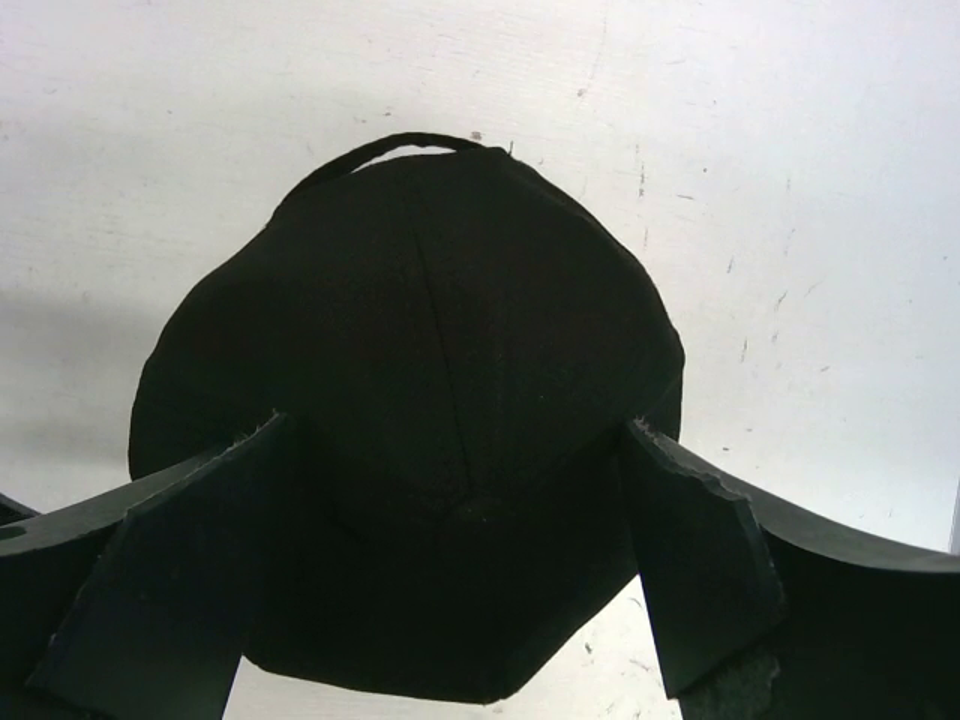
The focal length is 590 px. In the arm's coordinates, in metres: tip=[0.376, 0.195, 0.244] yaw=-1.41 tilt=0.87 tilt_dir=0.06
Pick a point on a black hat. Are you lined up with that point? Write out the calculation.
Black hat: pixel (461, 341)
Where the gripper would land, going straight down: (455, 434)
Gap right in the picture ≈ 0.001 m
Gap up in the picture ≈ 0.023 m
Picture right, in the arm's axes = (cos(yaw), sin(yaw)) = (cos(-1.41), sin(-1.41)) = (0.160, -0.987)
Picture up, in the arm's axes = (-sin(yaw), cos(yaw)) = (0.987, 0.160)
Move = gap right × picture right + gap up × picture up = 0.001 × (0.160, -0.987) + 0.023 × (0.987, 0.160) = (0.023, 0.003) m
New position = tip + move = (0.376, 0.195) + (0.023, 0.003) = (0.399, 0.198) m
Length of the move = √(0.023² + 0.003²) = 0.023 m
Lined up (within 0.02 m)? 0.023 ≥ 0.02, so no
